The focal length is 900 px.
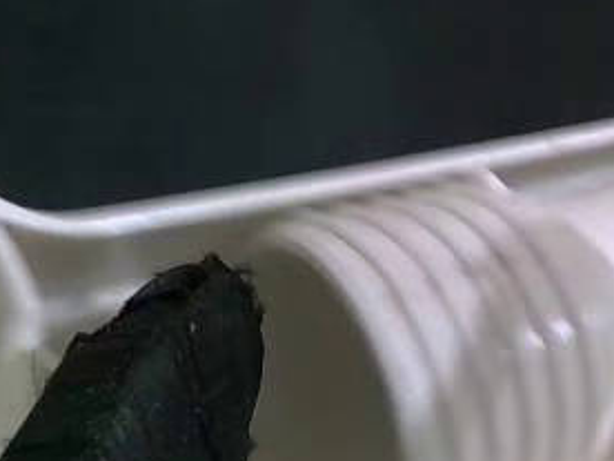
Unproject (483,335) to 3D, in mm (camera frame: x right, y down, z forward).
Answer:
(21, 12, 107)

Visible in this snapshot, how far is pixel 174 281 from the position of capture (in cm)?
9.6

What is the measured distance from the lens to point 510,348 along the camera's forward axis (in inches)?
4.25

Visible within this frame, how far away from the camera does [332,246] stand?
10.8 cm

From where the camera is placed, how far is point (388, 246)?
0.356 feet

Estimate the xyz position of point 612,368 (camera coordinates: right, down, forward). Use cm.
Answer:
(3.9, 1.8, 11.2)

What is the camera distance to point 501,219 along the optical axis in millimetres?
116

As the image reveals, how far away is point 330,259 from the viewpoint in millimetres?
107

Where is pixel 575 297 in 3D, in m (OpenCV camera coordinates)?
(0.034, 0.009, 0.112)

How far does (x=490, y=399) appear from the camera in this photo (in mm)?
107

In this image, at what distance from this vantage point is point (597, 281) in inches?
4.63

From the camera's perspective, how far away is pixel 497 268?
110mm
